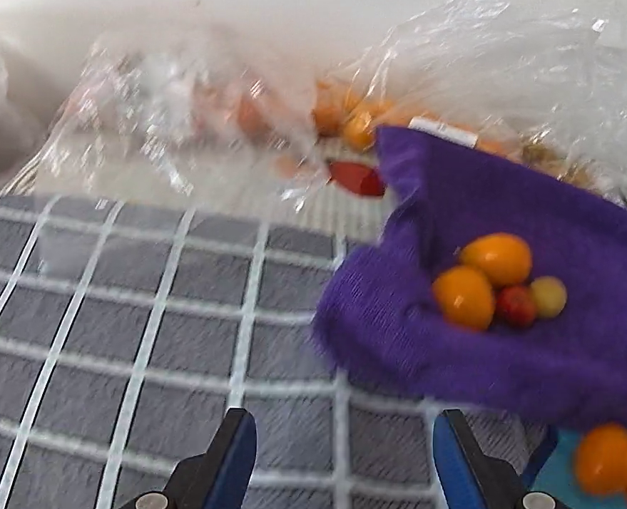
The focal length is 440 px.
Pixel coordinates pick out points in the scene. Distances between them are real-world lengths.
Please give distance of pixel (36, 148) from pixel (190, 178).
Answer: Somewhere around 0.283 metres.
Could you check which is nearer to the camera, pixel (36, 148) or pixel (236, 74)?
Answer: That's pixel (236, 74).
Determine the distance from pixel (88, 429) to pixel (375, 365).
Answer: 0.119 metres or so.
